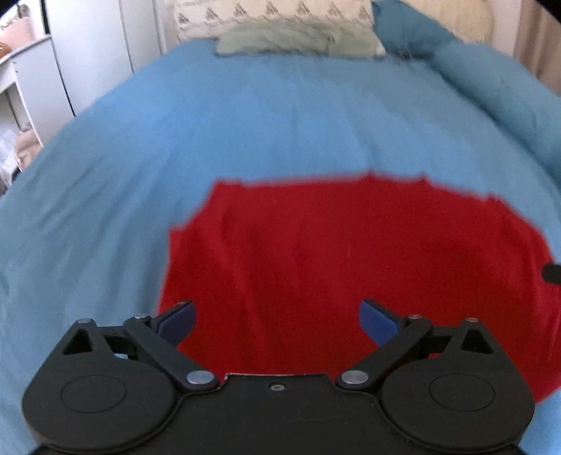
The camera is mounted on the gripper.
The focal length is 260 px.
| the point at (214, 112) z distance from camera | 16.4 in. |
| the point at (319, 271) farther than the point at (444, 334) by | 5.1 in. |
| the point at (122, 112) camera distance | 17.6 in. |
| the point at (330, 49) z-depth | 28.8 in. |
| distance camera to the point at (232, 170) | 12.1 in. |
